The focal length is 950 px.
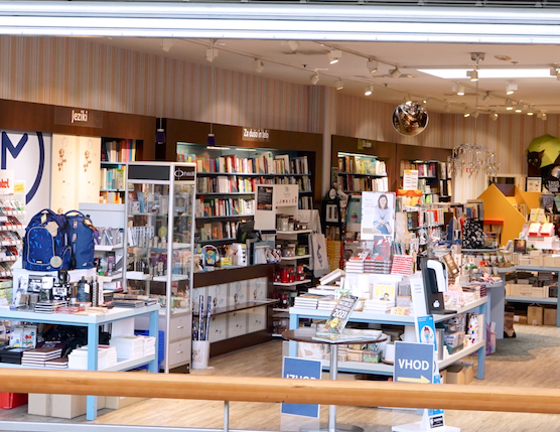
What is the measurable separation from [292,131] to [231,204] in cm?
194

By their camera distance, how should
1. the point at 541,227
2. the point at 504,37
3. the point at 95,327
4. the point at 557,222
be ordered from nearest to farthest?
the point at 504,37 < the point at 95,327 < the point at 541,227 < the point at 557,222

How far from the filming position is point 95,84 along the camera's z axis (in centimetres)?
990

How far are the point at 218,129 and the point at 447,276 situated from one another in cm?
345

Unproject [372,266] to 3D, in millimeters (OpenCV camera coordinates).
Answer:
(741, 403, 7676)

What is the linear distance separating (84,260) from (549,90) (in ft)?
29.5

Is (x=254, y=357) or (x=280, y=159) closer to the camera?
(x=254, y=357)

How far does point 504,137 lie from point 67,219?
14751mm

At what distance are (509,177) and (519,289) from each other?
7.44m

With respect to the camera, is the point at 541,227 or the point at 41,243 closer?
the point at 41,243

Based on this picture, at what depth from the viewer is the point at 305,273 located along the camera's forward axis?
40.8ft

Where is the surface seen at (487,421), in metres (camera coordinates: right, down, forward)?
(0.61, 0.60, 2.82)

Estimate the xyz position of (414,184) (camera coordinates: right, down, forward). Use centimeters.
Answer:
(134, -31, 944)

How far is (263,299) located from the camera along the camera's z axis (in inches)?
443

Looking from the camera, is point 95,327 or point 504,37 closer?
point 504,37

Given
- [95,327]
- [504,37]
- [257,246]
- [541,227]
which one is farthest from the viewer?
[541,227]

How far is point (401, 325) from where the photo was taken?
24.9 ft

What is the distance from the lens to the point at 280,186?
12.2 m

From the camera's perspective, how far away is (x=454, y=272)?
917 centimetres

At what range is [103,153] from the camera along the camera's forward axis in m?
10.3

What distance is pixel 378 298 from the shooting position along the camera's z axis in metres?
7.49

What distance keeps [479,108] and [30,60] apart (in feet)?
36.1

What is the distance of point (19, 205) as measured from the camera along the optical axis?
9049mm
